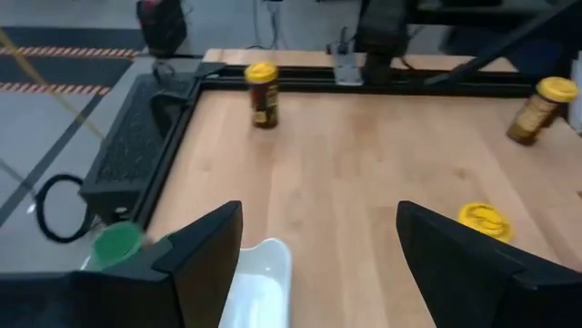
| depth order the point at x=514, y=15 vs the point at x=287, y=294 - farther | the point at x=514, y=15 |
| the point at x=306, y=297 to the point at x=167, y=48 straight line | 246.2 cm |
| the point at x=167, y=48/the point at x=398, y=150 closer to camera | the point at x=398, y=150 |
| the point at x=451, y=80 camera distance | 59.5 cm |
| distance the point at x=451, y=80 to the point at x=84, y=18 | 353.5 cm |
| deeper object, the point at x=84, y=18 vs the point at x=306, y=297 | the point at x=84, y=18 |
